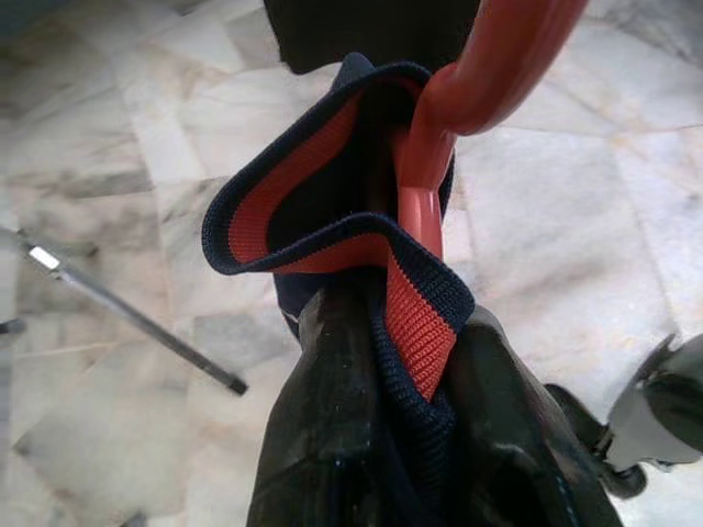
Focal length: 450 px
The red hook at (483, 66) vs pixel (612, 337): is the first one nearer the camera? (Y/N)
Y

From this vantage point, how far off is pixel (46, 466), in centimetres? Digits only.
78.1

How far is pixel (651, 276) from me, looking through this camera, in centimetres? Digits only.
78.3

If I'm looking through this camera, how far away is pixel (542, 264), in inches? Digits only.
31.8

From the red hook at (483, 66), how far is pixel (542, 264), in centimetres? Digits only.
81.7

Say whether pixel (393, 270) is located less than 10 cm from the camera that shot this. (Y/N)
Y

